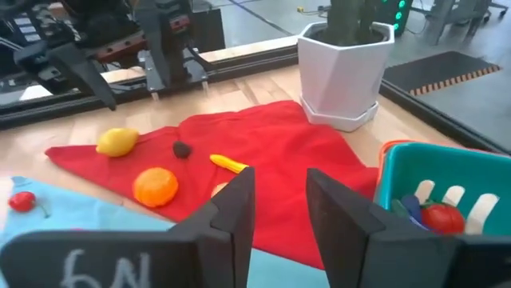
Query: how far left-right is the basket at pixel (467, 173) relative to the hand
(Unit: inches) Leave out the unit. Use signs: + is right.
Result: +7.9
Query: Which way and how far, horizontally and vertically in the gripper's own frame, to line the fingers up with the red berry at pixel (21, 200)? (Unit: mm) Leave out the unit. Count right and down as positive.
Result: -306, +126
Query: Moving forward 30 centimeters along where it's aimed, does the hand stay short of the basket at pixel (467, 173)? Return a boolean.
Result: false
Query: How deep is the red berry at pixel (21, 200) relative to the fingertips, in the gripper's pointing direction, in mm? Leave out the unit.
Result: 182
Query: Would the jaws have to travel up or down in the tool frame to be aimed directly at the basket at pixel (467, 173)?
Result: down
